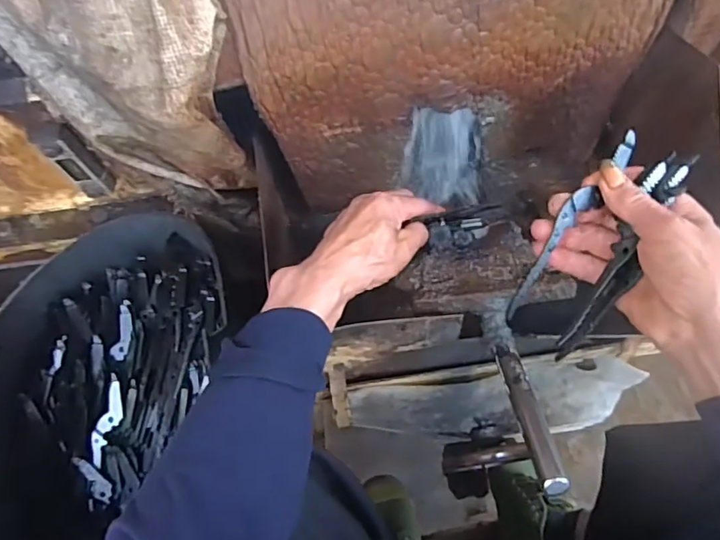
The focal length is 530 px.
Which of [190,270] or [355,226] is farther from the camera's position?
[190,270]

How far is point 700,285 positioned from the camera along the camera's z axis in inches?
11.85

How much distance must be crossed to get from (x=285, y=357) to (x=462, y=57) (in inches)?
12.97

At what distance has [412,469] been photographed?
1.223 m

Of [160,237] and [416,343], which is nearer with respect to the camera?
[416,343]

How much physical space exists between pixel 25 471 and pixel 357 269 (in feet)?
1.564

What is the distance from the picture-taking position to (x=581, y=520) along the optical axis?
1.939ft

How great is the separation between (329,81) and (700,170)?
1.137 feet

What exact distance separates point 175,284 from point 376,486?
404mm

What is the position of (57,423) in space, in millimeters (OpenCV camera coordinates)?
(-334, 170, 607)

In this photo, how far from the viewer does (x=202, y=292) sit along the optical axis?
0.624 m

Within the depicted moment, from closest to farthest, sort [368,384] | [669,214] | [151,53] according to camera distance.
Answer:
[669,214], [151,53], [368,384]

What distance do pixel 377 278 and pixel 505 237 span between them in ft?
0.478

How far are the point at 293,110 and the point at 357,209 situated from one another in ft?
0.473

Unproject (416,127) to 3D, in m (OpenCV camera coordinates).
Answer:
(0.062, -0.153, 0.564)

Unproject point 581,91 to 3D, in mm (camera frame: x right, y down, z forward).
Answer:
(253, -204, 588)

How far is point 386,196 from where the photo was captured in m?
0.441

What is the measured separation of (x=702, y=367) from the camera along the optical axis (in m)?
0.309

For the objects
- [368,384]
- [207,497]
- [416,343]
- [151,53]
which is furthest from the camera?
[368,384]

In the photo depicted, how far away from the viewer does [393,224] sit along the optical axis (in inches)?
17.22

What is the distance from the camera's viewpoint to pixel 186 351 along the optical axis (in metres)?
0.600

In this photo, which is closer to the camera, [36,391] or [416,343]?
[416,343]

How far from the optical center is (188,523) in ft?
0.880
